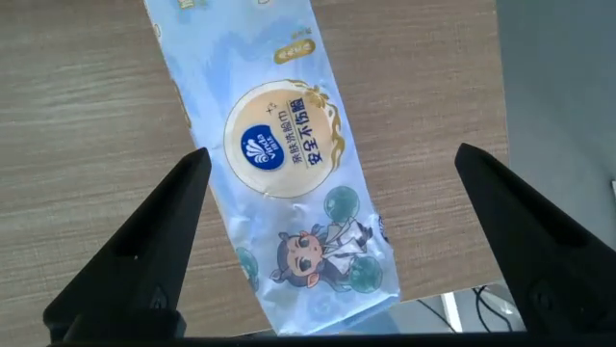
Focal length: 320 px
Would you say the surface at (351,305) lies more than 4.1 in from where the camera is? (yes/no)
Yes

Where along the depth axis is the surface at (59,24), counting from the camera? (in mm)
226 mm

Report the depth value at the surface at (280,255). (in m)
0.160 m

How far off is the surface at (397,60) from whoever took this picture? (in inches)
10.3 in

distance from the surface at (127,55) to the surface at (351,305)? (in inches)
9.2 in

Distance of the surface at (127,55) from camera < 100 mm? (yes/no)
No

